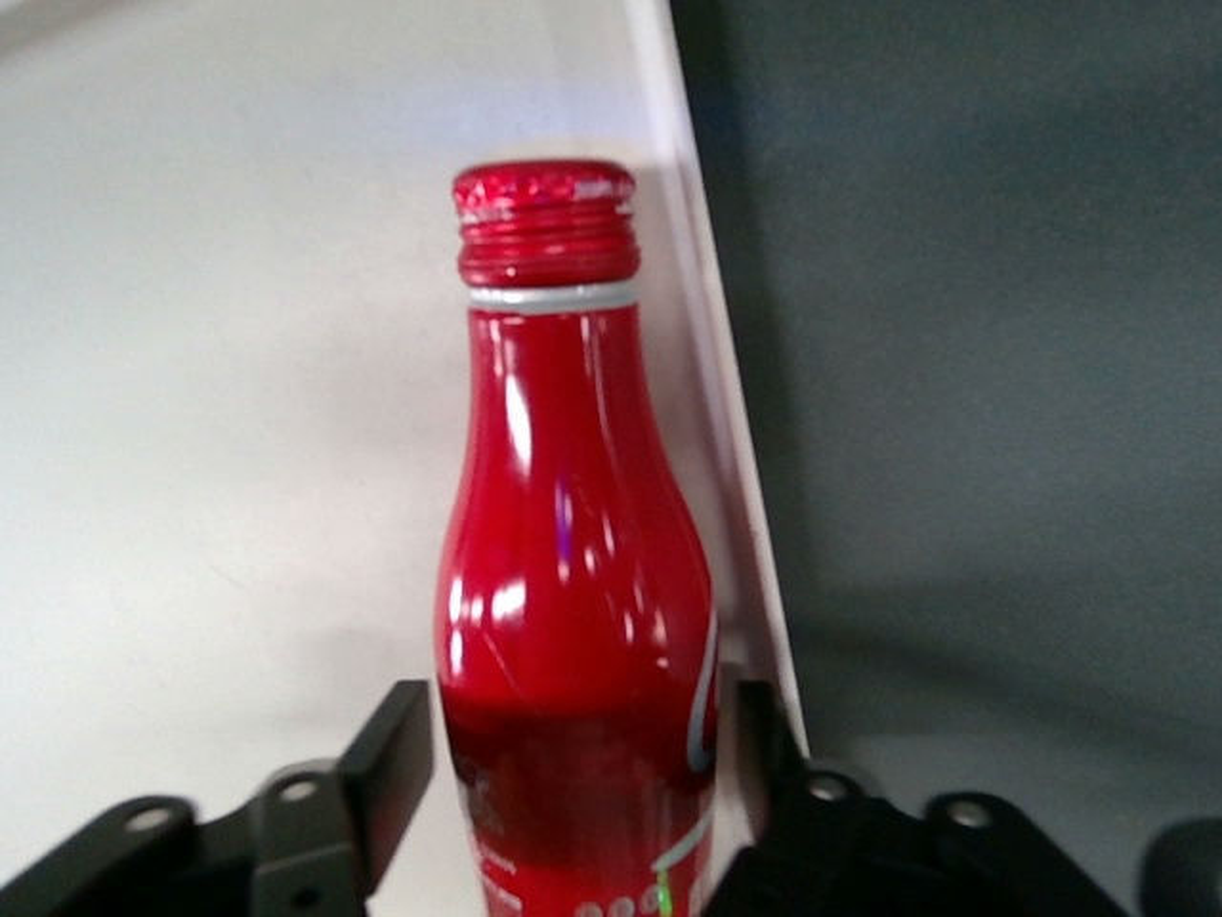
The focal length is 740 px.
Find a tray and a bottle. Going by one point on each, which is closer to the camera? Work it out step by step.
Tray: pixel (230, 383), depth ≈ 17.6 cm
Bottle: pixel (573, 612), depth ≈ 12.0 cm
Comparison: 12.0 < 17.6
Closer to the camera: bottle
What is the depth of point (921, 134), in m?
0.127
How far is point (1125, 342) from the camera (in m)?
0.128
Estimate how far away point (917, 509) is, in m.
0.147
